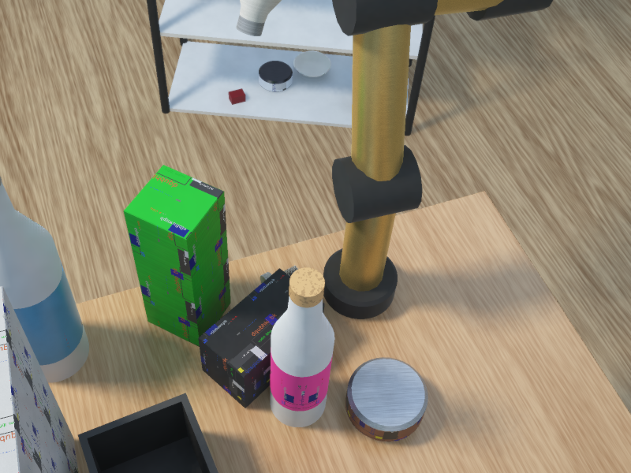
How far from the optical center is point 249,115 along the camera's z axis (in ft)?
6.46

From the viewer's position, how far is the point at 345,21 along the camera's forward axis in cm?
67.5

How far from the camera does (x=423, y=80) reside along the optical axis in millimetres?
2094

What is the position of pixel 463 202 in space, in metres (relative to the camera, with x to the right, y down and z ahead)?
(0.192, -0.044, 1.050)

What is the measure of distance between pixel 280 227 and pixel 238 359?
0.97 metres

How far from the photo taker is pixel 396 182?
0.78 meters

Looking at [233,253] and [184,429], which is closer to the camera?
[184,429]

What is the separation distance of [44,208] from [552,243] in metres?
1.12

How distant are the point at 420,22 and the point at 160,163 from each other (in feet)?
4.18

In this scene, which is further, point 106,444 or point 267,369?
point 267,369

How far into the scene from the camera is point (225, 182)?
1.85m

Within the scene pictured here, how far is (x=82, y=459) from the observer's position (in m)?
0.82

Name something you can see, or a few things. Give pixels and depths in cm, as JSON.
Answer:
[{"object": "can", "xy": [386, 399], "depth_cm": 83.8}, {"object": "bottle", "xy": [301, 353], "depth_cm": 73.3}]

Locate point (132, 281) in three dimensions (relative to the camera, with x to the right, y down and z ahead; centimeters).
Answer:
(-37.9, 9.4, 167.5)

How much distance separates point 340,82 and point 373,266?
49.33 inches

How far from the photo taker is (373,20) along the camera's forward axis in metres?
0.66

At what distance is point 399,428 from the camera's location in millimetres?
822

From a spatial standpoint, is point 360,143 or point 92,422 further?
point 92,422
